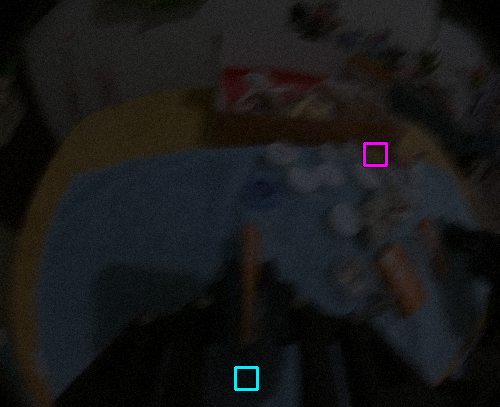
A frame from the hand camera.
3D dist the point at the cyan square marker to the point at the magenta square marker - 26.7 cm
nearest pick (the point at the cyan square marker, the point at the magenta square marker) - The point at the cyan square marker
